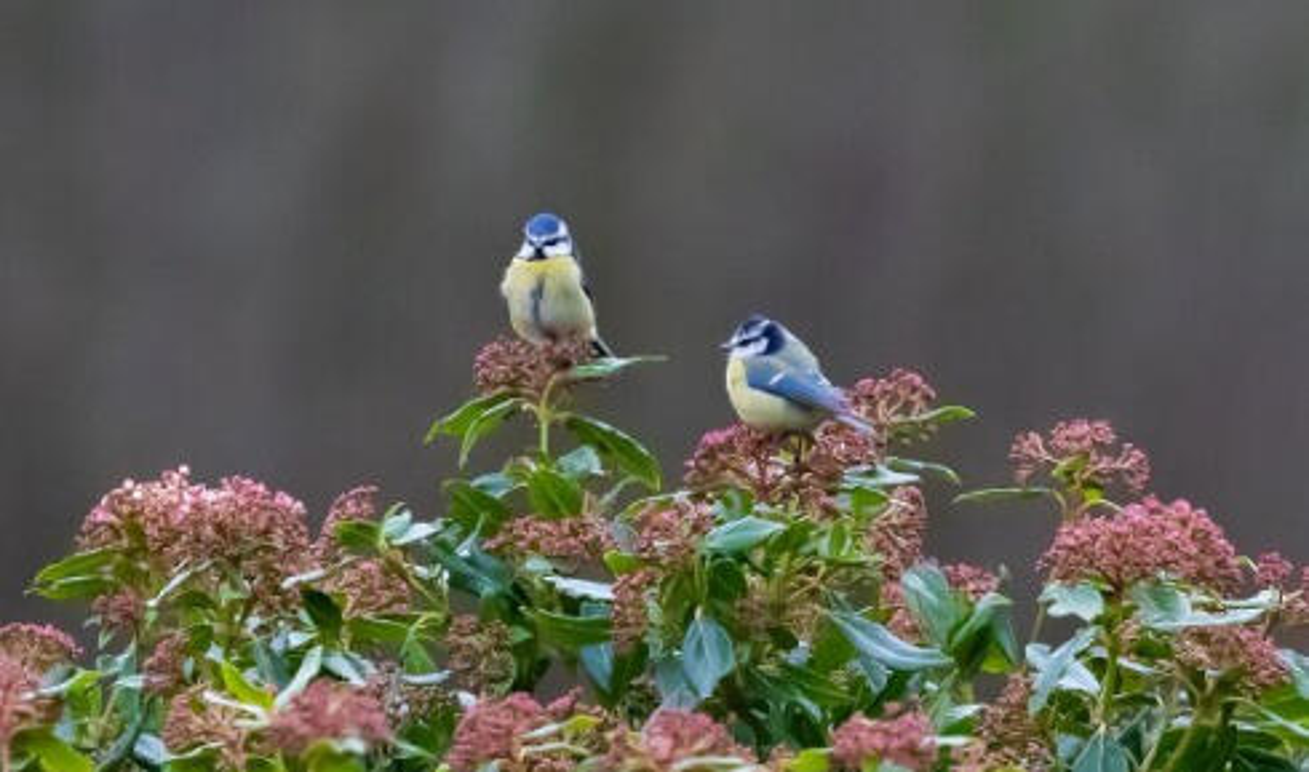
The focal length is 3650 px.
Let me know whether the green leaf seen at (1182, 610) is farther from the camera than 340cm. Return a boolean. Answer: False
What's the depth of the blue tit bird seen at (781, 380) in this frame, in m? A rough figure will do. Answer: Roughly 2.37m.
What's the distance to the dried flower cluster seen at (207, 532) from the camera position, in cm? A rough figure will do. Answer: Roughly 199cm.
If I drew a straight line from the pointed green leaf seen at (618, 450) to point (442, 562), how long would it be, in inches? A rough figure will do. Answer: Roughly 7in.
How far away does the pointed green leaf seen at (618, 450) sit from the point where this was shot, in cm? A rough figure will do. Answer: Roughly 220cm.
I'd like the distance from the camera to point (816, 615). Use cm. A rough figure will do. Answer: Roughly 201cm.
